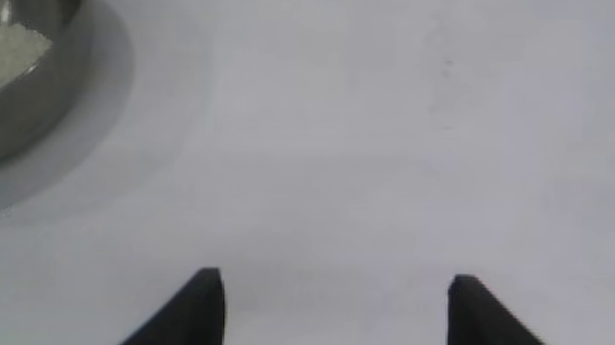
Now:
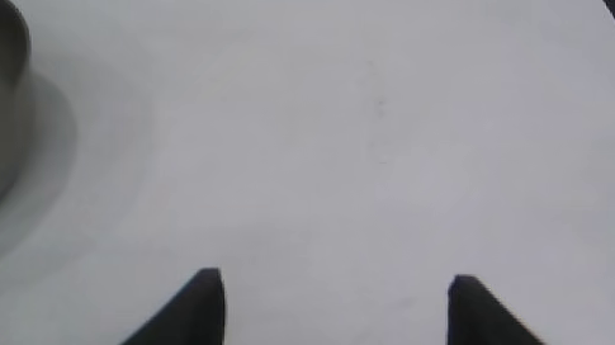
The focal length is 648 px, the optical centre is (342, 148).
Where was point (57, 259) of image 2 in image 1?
[107, 191]
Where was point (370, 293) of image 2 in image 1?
[419, 262]
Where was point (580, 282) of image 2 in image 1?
out of view
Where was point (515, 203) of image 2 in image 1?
[581, 184]
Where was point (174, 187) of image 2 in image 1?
[227, 129]
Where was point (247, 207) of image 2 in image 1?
[299, 158]
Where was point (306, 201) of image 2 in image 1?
[360, 158]
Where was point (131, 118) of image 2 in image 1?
[188, 53]
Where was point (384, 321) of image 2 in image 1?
[431, 293]
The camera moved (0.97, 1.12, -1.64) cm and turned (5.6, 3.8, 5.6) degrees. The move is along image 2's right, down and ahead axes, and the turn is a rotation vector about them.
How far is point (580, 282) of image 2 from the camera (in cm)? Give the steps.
Same point in image 1: out of view, so can't triangulate
Depth ≈ 34.9 cm
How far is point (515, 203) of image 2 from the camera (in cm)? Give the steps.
Same point in image 1: (581, 184)
Lens distortion: small
Corrected for the turn = (581, 184) rotated by (-5.6, -3.8, -5.6) degrees = (540, 225)
Parallax in x = 540 − 515 = 25 px
Pixels from centre = 540 − 342 = 198 px
Depth = (focal length × move right − pixels from centre × move ahead) / parallax = (648 × 0.97 − 198 × (-1.64)) / 25 = (628.56 − (-324.72)) / 25 = 953.28 / 25 = 38.1 cm
